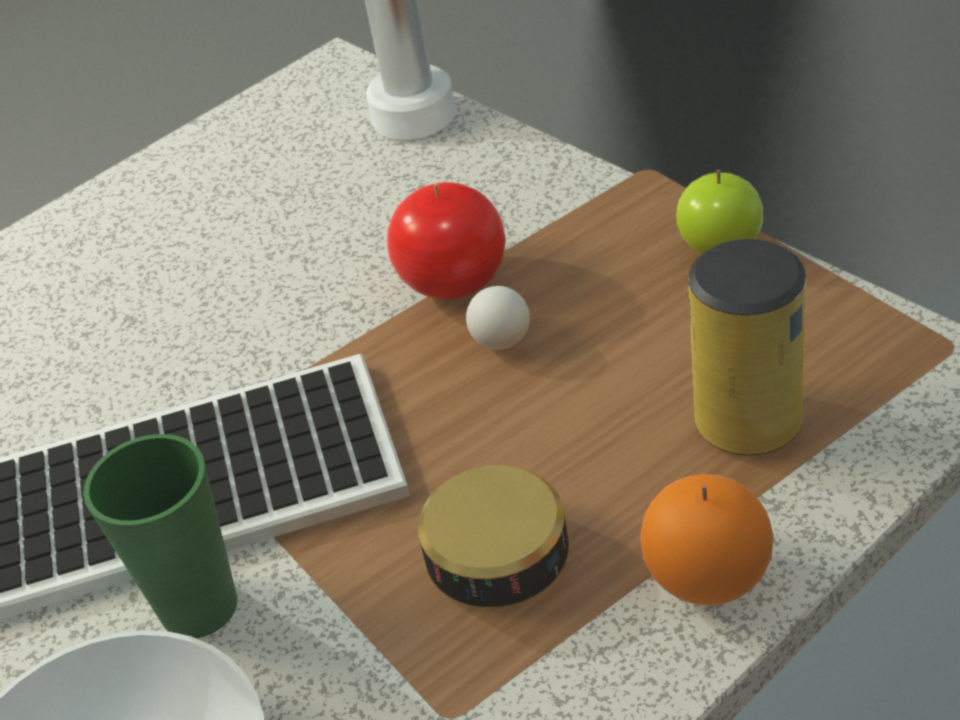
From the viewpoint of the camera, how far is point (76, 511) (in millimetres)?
902

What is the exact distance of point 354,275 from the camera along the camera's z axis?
3.501ft

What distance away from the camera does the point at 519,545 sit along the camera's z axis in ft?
2.66

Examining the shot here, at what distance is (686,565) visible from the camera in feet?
2.52

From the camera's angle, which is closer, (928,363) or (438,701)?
(438,701)

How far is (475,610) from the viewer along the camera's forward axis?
2.706ft

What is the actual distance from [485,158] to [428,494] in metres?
0.36

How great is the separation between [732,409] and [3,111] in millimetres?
2059

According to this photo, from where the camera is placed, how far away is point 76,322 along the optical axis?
3.511 ft

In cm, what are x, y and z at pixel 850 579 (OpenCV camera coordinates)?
(20.9, 12.4, 81.7)

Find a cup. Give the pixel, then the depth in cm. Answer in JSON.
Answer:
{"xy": [169, 540], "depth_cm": 77.0}

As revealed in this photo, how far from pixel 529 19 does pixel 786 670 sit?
1434mm

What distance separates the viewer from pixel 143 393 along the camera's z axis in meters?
1.00

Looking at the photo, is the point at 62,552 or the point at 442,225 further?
the point at 442,225

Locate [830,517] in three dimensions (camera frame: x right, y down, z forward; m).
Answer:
(0.203, 0.091, 0.840)

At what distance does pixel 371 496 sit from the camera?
0.89 metres

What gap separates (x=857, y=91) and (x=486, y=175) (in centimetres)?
131.4

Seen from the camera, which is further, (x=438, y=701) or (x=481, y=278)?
(x=481, y=278)
